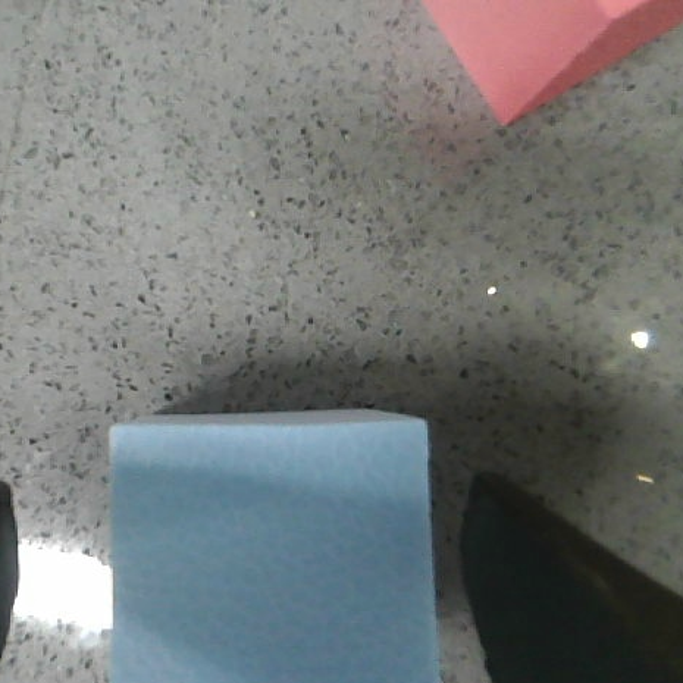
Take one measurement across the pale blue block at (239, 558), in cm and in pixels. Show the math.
Physical span ≈ 5.9 cm
Edge pixels: (112, 558), (431, 558)
Span in pixels = 431 − 112 = 319 px
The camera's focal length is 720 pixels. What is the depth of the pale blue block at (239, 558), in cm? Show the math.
Distance = focal length × physical span / span in pixels = 720 × 5.9 / 319 = 13.3 cm
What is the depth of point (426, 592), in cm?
13.5
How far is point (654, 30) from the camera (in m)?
0.189
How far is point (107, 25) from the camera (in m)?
0.205
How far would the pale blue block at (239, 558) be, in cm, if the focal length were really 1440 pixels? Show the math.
Distance = focal length × physical span / span in pixels = 1440 × 5.9 / 319 = 26.6 cm
